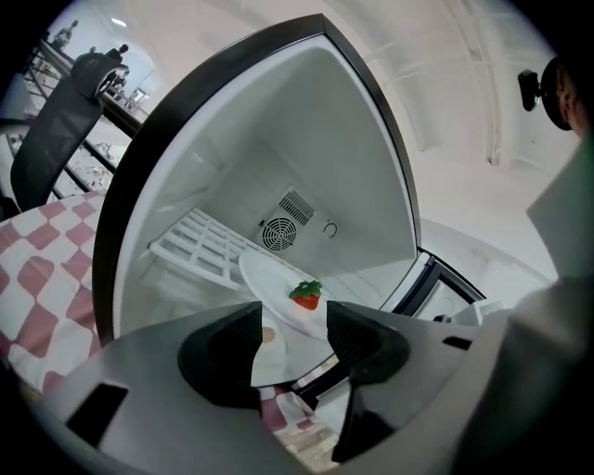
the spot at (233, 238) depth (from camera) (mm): 213
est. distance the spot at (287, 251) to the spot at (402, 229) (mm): 250
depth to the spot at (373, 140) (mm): 105
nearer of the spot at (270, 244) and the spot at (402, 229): spot at (402, 229)
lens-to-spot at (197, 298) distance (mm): 277
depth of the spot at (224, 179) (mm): 226
